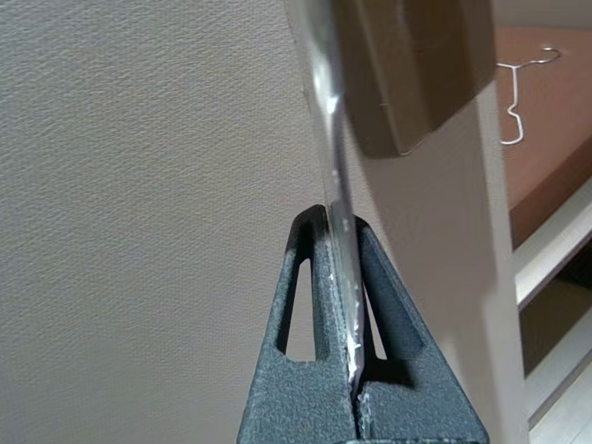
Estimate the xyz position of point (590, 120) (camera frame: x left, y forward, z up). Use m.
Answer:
(-0.436, 0.695, 0.149)

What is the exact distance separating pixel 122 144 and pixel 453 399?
0.138 metres

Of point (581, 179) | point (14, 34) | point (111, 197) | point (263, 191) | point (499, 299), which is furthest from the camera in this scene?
point (581, 179)

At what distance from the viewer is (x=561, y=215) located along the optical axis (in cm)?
69.2

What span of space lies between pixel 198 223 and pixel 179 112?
0.151 feet

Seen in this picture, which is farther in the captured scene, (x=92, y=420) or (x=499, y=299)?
(x=499, y=299)

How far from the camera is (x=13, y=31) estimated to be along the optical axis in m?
0.138

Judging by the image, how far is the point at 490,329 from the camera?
370mm

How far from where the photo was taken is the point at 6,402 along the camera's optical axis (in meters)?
0.168

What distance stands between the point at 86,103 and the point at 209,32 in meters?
0.052

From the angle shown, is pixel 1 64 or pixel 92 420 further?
pixel 92 420

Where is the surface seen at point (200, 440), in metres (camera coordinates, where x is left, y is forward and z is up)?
(0.049, 0.232, -0.112)

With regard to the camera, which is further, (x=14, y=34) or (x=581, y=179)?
(x=581, y=179)

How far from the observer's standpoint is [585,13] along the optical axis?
2.691 ft

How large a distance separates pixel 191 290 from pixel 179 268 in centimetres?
1.3

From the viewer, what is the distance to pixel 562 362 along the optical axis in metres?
0.877

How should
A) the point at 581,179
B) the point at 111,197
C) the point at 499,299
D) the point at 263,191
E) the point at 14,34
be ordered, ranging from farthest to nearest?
1. the point at 581,179
2. the point at 499,299
3. the point at 263,191
4. the point at 111,197
5. the point at 14,34

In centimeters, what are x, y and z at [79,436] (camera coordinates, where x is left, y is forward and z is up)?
(9.2, 19.0, -9.1)

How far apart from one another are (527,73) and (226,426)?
0.825 meters

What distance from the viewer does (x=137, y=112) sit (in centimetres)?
16.7

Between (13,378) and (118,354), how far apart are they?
3.9 centimetres

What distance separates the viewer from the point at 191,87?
17.6 centimetres

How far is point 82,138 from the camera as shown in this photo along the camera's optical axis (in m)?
0.158
